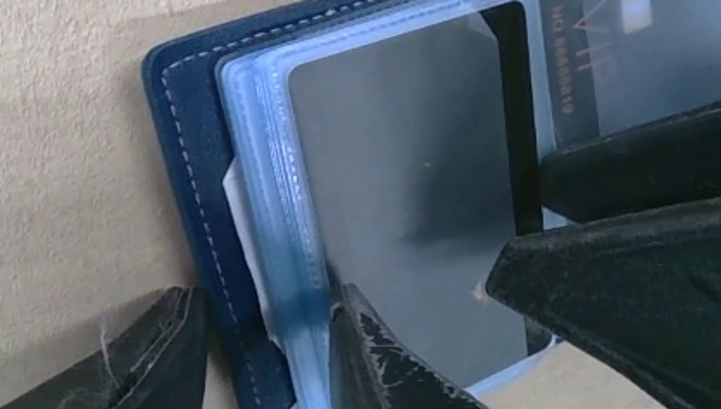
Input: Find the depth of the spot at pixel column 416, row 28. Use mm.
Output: 150 mm
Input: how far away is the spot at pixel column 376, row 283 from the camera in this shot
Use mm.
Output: 162 mm
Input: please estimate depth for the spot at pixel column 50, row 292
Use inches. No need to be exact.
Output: 5 in
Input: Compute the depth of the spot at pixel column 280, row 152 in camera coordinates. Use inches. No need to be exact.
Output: 6 in
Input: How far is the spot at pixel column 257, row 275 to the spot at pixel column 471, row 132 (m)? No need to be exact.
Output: 0.06 m
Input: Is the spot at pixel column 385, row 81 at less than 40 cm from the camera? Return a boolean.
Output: true
